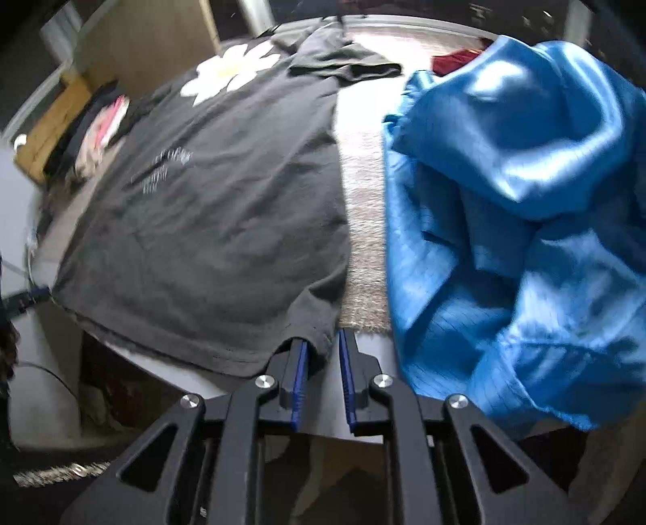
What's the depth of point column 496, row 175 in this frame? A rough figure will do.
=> approx. 4 inches
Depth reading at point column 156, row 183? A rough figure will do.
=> approx. 9 inches
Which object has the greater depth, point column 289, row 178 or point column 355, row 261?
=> point column 289, row 178
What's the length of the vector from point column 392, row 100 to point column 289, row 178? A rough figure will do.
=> approx. 6 inches
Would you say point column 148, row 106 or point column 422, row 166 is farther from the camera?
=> point column 148, row 106
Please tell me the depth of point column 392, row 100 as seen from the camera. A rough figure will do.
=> approx. 9 inches
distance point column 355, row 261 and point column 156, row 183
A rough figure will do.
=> approx. 10 inches
